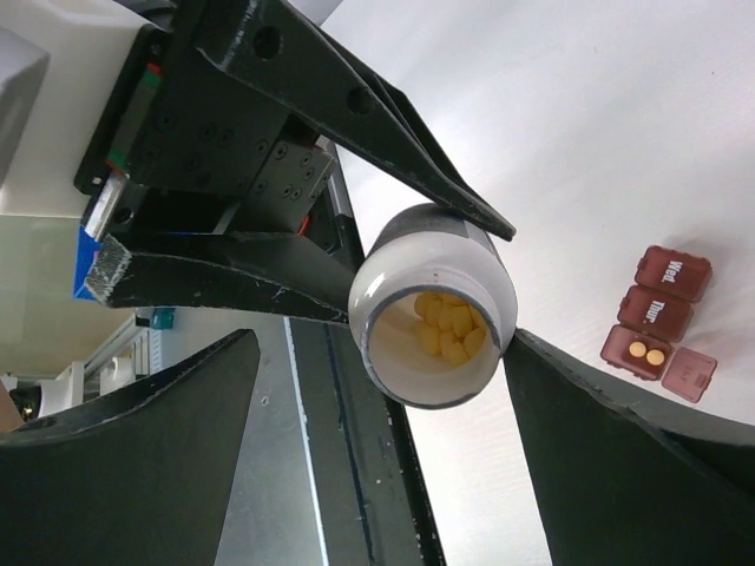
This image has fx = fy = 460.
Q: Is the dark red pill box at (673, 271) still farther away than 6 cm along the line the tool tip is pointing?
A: Yep
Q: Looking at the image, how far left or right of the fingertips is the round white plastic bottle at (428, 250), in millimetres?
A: The left/right gap between the gripper fingers and the round white plastic bottle at (428, 250) measures 14 mm right.
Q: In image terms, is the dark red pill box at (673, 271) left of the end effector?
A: Nope
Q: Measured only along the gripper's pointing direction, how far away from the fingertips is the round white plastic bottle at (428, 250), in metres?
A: The fingertips would come level with the round white plastic bottle at (428, 250) after a forward move of 0.009 m.
